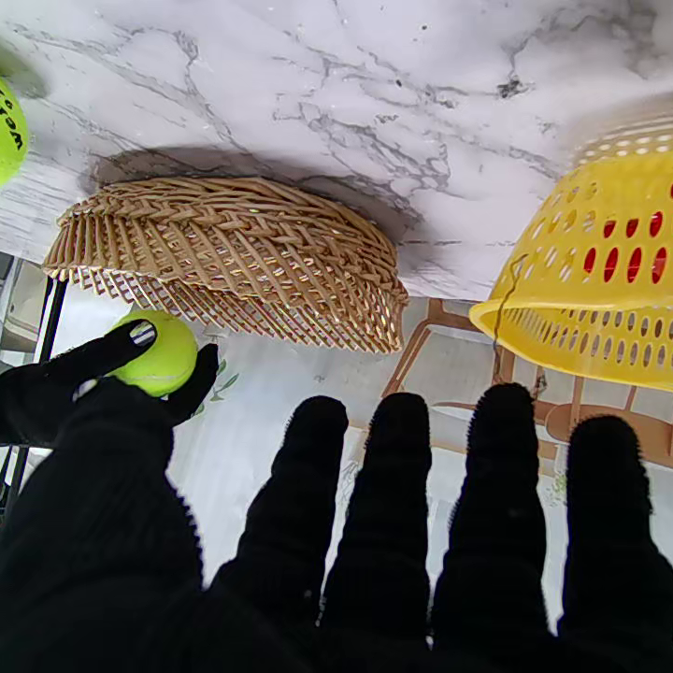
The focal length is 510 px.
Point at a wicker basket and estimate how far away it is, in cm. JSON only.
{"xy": [236, 253], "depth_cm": 27.3}
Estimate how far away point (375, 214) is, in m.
0.317
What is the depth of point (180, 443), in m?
0.943
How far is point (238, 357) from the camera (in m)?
0.939
